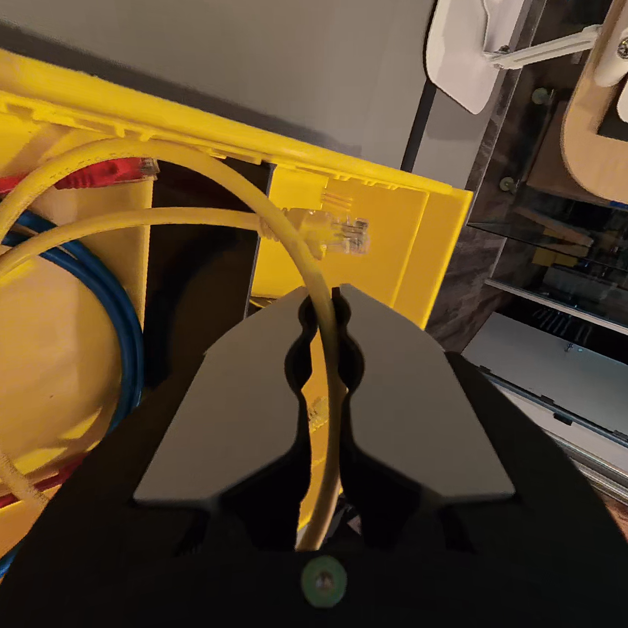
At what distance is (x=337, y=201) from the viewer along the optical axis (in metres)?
0.27

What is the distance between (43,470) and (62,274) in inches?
4.21

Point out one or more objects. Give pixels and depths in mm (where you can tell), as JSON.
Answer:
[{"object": "yellow ethernet cord", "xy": [303, 252]}, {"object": "yellow bin", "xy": [432, 252], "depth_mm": 244}, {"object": "blue cord", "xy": [119, 301]}, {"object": "dark divider panel", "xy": [199, 301], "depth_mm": 175}, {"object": "red cord", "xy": [89, 175]}]

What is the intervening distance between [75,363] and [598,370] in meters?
4.85

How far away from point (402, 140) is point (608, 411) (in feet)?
14.25

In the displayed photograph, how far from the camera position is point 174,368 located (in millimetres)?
198

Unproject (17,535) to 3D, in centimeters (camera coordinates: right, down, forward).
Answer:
(-14.2, 10.6, 19.2)

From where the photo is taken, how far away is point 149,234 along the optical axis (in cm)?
19.1

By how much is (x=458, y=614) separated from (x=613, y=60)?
0.975 ft

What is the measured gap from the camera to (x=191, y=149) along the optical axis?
0.354 ft

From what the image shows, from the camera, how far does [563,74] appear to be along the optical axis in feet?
8.30

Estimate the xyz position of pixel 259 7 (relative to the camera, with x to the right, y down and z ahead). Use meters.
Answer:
(-0.026, -0.151, 0.192)

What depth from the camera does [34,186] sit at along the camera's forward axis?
0.13m

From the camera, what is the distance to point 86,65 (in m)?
0.15

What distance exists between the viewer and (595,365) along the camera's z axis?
3.93 m
